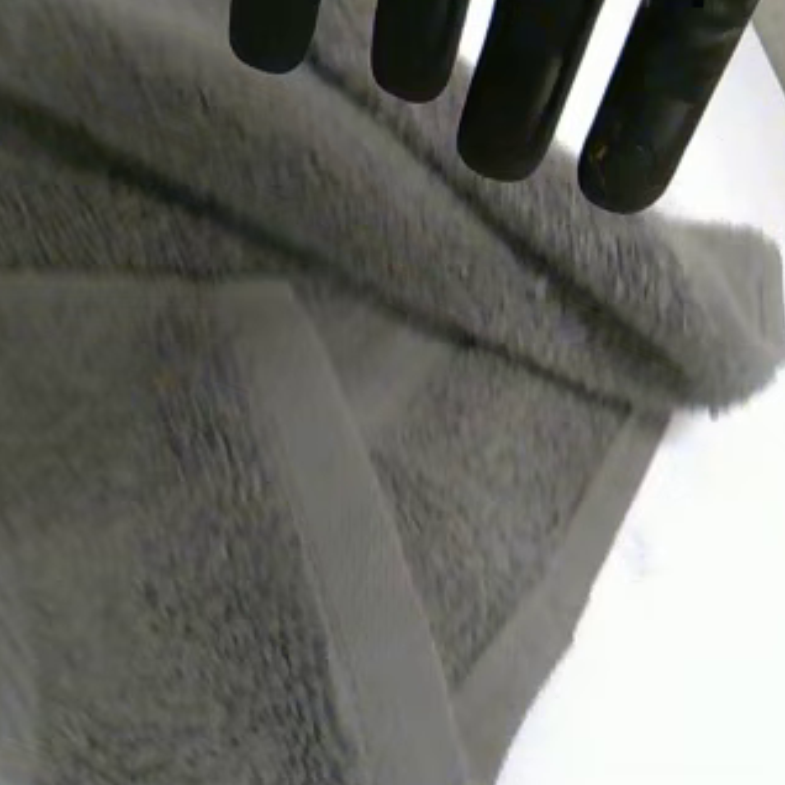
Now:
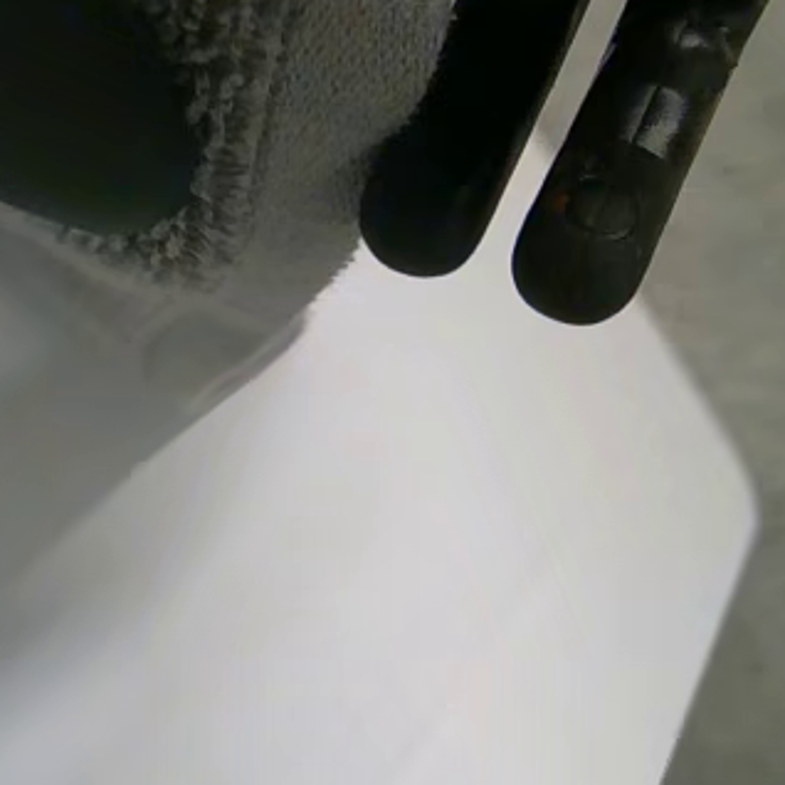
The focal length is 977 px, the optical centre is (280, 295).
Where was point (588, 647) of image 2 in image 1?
out of view
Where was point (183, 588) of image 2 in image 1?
out of view
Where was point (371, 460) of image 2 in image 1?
out of view
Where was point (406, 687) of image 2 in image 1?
out of view
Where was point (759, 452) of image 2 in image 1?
out of view
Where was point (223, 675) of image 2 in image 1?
out of view
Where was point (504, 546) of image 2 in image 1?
out of view
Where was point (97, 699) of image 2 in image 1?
out of view
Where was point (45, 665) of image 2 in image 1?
out of view
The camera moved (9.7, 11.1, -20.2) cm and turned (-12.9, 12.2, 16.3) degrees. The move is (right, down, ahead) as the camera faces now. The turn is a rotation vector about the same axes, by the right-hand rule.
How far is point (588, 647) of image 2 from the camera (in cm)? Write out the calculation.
In image 1: out of view, so can't triangulate
Depth ≈ 51.7 cm
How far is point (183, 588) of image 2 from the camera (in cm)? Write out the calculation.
In image 1: out of view, so can't triangulate
Depth ≈ 39.1 cm
